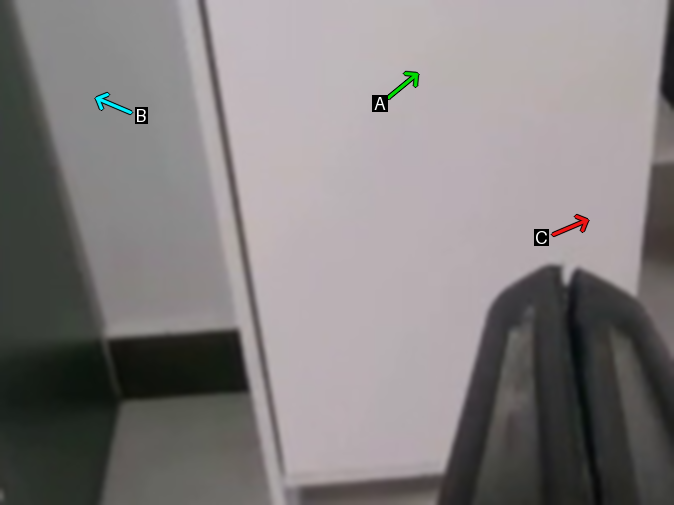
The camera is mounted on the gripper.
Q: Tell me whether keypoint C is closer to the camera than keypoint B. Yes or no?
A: yes
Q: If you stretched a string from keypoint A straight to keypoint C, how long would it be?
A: roughly 13.5 cm
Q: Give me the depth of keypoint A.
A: roughly 57.1 cm
